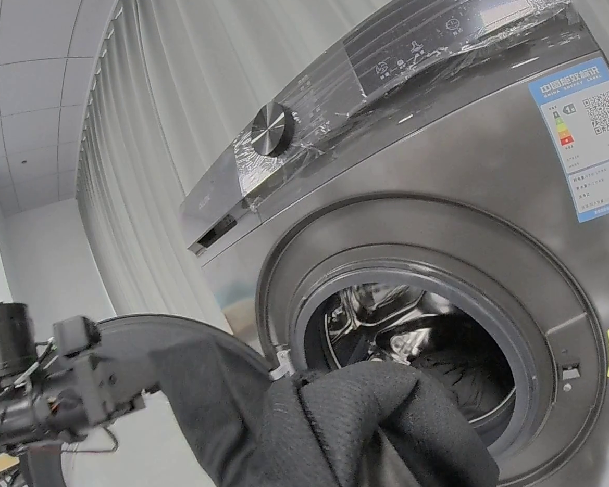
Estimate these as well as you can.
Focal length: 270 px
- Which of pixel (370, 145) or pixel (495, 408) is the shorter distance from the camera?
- pixel (370, 145)
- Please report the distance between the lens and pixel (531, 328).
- approx. 18.6 cm
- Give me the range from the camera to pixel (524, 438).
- approx. 19.5 cm
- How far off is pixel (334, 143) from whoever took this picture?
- approx. 25.5 cm
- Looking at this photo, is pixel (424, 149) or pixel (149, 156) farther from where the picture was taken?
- pixel (149, 156)
